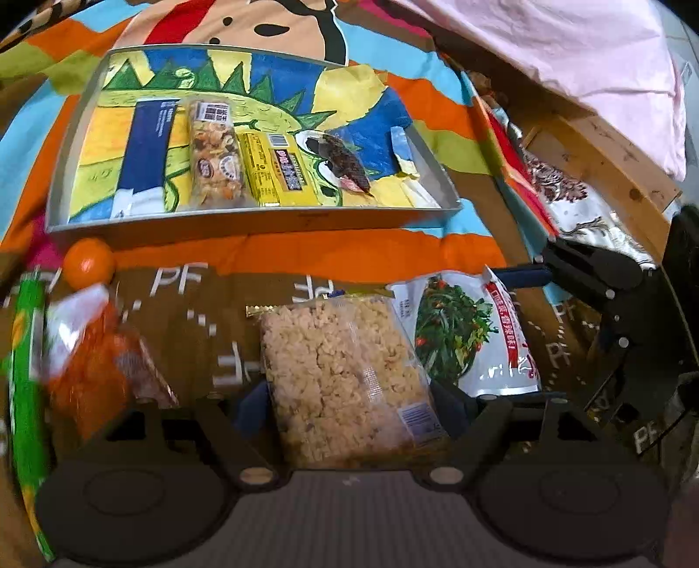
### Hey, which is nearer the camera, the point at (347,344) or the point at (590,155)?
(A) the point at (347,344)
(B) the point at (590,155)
(A) the point at (347,344)

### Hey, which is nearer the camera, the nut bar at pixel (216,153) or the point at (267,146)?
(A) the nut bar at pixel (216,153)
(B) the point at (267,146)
(A) the nut bar at pixel (216,153)

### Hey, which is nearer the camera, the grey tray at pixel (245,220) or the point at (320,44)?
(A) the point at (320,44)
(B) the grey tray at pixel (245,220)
(B) the grey tray at pixel (245,220)

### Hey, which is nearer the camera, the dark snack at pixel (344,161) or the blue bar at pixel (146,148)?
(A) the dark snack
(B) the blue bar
(B) the blue bar

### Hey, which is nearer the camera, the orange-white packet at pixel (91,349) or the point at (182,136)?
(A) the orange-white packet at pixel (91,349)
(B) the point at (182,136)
(A) the orange-white packet at pixel (91,349)

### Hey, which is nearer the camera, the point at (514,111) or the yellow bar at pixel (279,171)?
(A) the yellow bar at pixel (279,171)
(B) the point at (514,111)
(A) the yellow bar at pixel (279,171)

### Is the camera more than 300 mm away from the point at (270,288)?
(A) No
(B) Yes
(A) No

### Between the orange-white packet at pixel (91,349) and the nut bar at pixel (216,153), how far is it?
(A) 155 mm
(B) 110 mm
(A) 155 mm

